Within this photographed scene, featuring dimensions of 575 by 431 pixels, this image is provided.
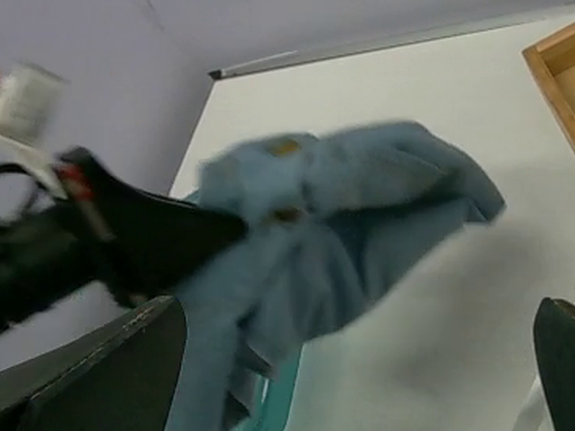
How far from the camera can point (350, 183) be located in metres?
0.446

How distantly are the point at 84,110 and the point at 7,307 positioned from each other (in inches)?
27.06

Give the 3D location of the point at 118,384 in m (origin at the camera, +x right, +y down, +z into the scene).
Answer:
(-0.030, 0.031, 0.116)

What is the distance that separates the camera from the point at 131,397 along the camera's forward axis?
122 millimetres

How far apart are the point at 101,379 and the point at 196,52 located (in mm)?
1104

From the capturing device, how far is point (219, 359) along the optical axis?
17.24 inches

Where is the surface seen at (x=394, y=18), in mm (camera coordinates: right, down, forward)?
(161, -296, 920)

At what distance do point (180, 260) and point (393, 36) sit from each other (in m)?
0.635

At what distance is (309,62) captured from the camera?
3.359ft

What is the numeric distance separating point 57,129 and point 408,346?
2.052 ft

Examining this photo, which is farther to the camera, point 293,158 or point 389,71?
point 389,71

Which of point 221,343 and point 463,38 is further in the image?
point 463,38

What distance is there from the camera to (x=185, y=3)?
1.040 m

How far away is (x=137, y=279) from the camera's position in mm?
405

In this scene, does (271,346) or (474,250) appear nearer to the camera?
(271,346)

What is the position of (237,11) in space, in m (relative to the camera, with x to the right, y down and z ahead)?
(-0.079, -0.329, 1.020)

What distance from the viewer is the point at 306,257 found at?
1.499ft

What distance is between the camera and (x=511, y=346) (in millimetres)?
592

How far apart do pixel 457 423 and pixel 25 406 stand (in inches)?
22.32

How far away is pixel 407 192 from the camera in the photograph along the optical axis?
1.562ft

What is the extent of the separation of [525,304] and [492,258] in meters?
0.067

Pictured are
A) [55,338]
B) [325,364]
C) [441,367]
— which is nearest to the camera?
[441,367]

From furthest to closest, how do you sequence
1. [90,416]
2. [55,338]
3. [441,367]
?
[55,338] > [441,367] > [90,416]
